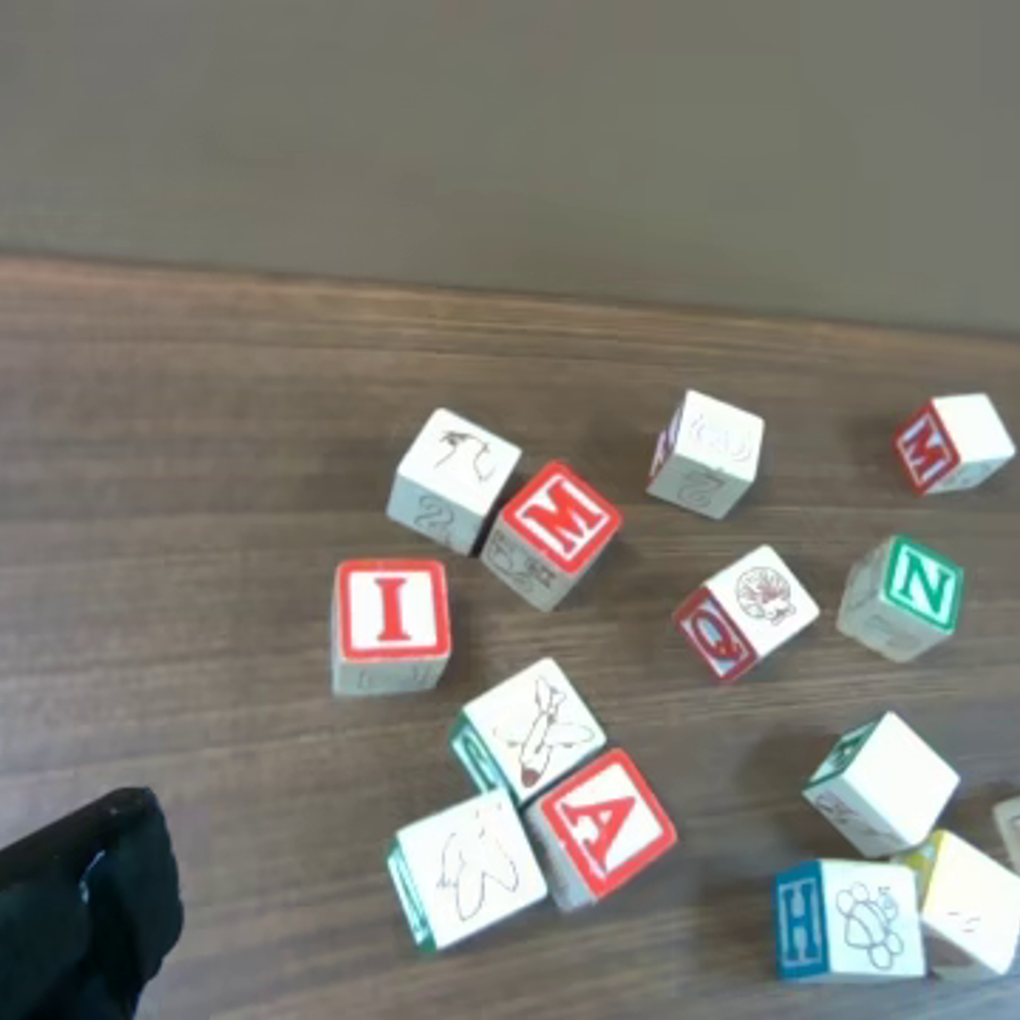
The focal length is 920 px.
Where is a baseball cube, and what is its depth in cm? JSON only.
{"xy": [879, 791], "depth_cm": 28.0}
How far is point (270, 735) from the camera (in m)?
0.26
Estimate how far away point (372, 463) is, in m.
0.31
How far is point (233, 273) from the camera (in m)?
0.34
